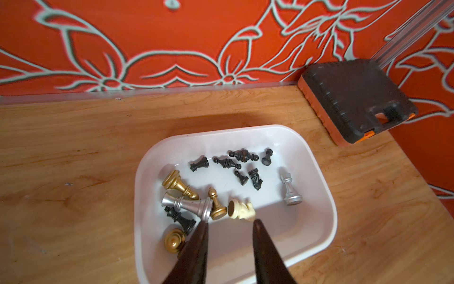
Estimate the left/right move needed to align the gripper with the cream knight at pixel (x=241, y=208).
18 mm to the right
Estimate the left/right move needed to align the gripper with the gold pawn at pixel (x=215, y=204).
20 mm to the left
Estimate the left/right move needed to align the gripper with the black case at pixel (x=356, y=98).
287 mm to the right
How far forward, along the gripper's axis, is the black case at pixel (x=356, y=98) from the tips of the jaws?
about 295 mm
Robot, how far forward along the approach axis is the gold pawn at pixel (x=215, y=204) from your fingertips?
about 98 mm
